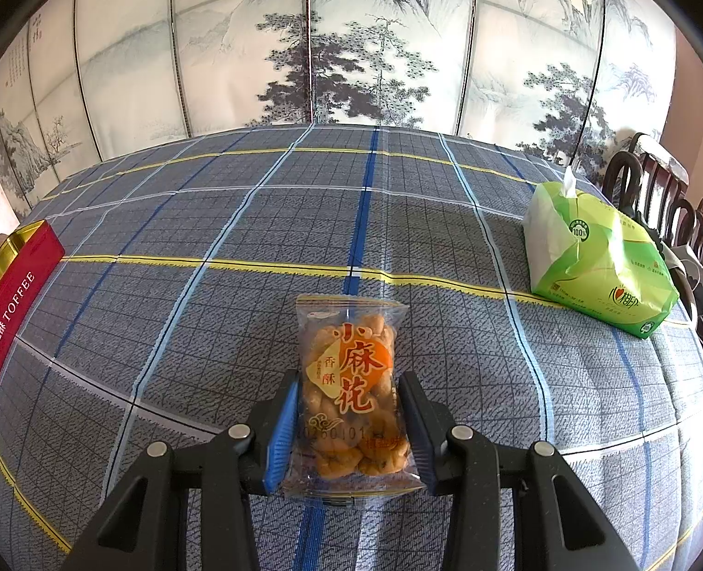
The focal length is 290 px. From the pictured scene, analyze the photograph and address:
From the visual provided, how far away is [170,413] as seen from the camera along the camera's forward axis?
105mm

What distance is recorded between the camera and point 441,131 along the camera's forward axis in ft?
2.71

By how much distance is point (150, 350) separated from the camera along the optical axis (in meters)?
0.13

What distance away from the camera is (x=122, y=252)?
18.9 cm

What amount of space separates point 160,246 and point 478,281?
0.24 meters

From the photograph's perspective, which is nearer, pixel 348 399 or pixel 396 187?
pixel 348 399

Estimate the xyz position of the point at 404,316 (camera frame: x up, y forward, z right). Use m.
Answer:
(-0.015, 0.139, 0.026)

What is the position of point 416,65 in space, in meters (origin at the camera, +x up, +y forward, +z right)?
(0.670, 0.654, 0.197)

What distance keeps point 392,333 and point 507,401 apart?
0.07 m

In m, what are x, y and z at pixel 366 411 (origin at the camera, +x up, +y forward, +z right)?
(-0.044, 0.093, 0.005)

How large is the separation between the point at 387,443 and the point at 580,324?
160 millimetres

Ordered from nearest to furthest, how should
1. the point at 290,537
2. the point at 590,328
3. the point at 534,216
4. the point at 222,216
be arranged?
the point at 290,537
the point at 590,328
the point at 534,216
the point at 222,216

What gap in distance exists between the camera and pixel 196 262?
178 millimetres

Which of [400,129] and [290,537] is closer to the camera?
[290,537]

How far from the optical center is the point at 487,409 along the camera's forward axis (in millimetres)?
111

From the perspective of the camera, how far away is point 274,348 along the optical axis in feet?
0.44

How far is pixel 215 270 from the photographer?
172 mm

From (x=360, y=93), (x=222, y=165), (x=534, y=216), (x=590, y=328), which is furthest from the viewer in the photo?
(x=360, y=93)

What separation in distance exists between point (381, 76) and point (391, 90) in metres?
0.06

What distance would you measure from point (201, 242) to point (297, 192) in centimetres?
9.6

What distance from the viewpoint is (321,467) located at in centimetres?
8.4

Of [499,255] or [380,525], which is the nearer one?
[380,525]

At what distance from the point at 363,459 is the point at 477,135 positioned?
40.70 inches
